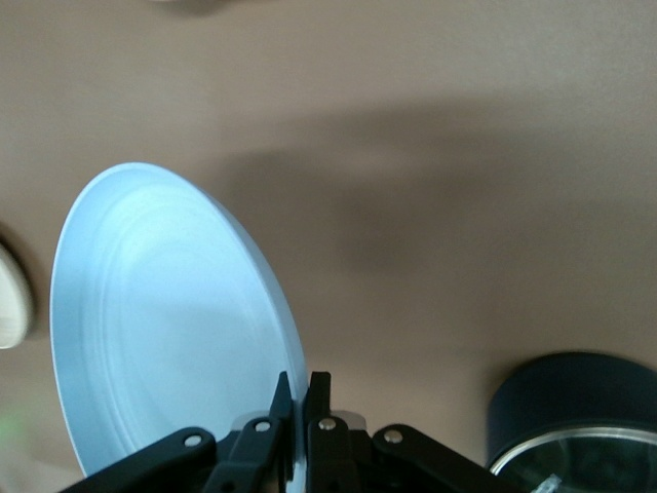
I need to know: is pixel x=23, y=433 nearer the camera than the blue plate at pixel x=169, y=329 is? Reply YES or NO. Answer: NO.
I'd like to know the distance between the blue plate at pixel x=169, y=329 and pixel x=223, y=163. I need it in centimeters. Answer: 19 centimeters.
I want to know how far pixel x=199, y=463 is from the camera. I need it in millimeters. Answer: 104 millimeters.
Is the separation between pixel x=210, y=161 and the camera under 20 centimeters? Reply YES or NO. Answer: NO.
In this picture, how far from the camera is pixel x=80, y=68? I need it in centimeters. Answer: 38 centimeters.
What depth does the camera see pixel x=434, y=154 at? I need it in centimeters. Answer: 30 centimeters.
